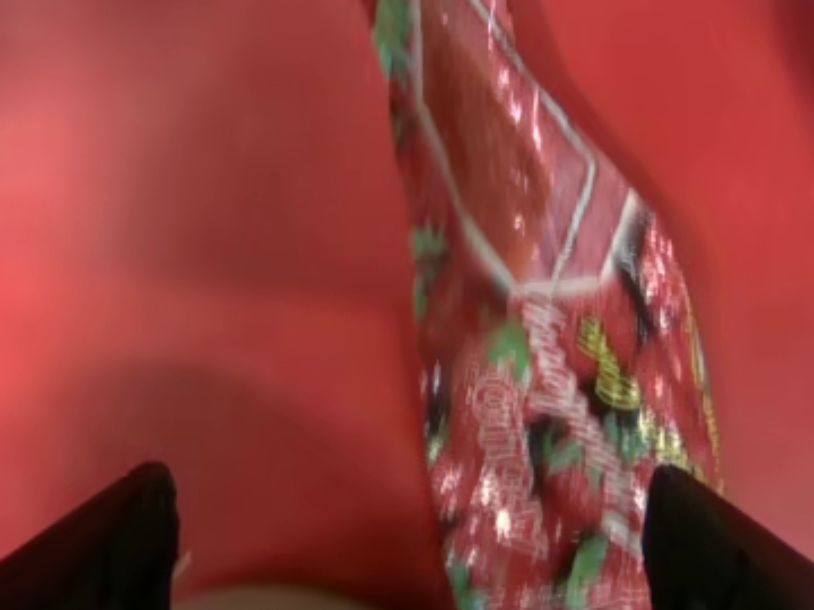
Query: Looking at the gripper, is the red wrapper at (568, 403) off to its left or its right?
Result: right
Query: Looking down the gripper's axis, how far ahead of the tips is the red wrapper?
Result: ~3.7 centimeters
